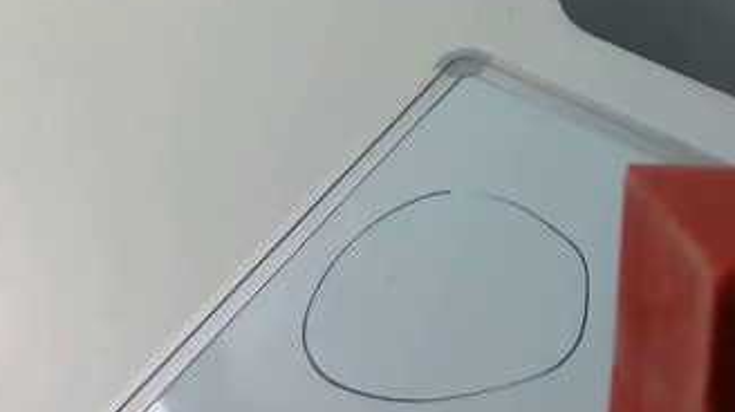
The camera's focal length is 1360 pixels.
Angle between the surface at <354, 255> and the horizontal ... 1 deg
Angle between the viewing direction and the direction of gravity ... 40 deg
